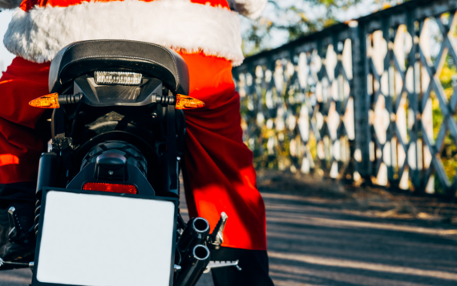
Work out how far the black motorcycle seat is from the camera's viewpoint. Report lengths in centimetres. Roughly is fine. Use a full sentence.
The estimated depth of the black motorcycle seat from the camera is 154 centimeters.
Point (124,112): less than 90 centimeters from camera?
no
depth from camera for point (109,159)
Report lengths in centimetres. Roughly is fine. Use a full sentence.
Judging by eye, point (109,159) is 147 centimeters from the camera.
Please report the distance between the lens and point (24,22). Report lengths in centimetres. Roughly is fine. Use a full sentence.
Point (24,22) is at a depth of 180 centimeters.
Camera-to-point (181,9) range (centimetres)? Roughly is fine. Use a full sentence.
Looking through the camera, point (181,9) is about 179 centimeters away.
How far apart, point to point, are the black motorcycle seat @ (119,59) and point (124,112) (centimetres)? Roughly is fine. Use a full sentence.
The distance from the black motorcycle seat @ (119,59) to point (124,112) is 14 centimeters.
